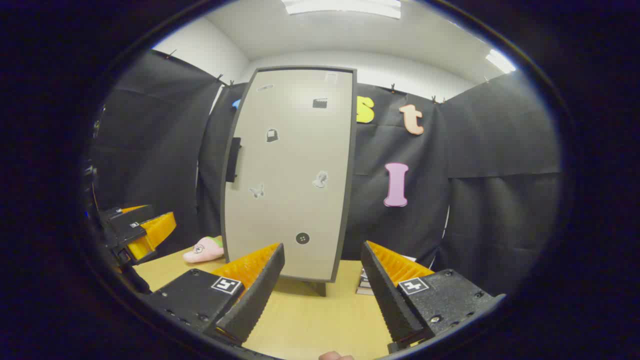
Looking at this photo, what's the depth of pixel 356,152? Tell me briefly. Answer: That's 1070 millimeters.
How far back from the lens is pixel 428,149? Tell me briefly. Answer: Looks like 1012 millimeters.
Estimate depth: the dark handle located at 233,160. Tell me briefly. Answer: The depth is 406 millimeters.
the depth at pixel 325,98? Tell me briefly. Answer: Estimated at 442 millimeters.
Does the gap between the lens and pixel 347,229 exceed 2000 millimeters? Answer: No
Along the viewing direction, how far away is pixel 224,196? Tell me briefly. Answer: The camera is 435 millimeters from pixel 224,196.
